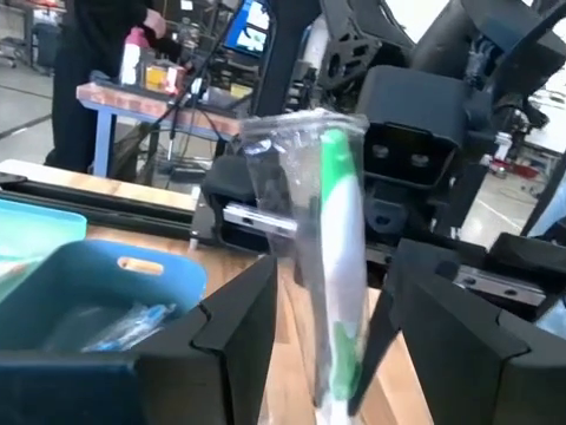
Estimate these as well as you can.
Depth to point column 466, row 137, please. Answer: about 0.160 m
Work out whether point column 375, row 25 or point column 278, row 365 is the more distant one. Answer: point column 278, row 365
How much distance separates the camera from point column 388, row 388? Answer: about 0.413 m
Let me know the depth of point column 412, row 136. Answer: about 0.161 m
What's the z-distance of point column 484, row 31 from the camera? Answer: about 0.185 m
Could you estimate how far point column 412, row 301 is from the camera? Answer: about 0.090 m
